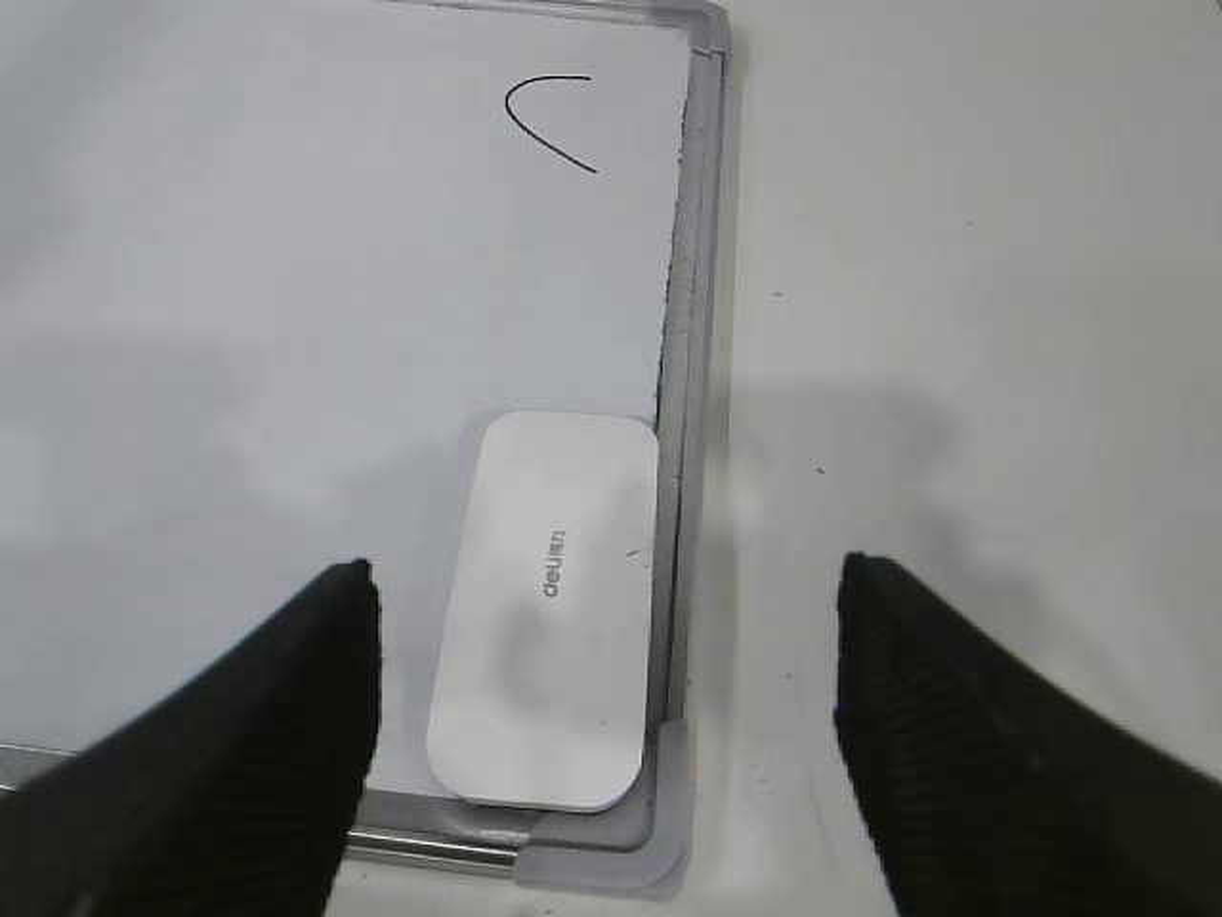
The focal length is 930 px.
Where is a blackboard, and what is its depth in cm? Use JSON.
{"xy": [692, 285], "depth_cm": 40.7}
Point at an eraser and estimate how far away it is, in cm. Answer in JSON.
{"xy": [545, 606], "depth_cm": 27.8}
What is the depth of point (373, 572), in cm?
32.0
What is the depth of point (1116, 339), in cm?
40.5
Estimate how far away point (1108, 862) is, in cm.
6.1
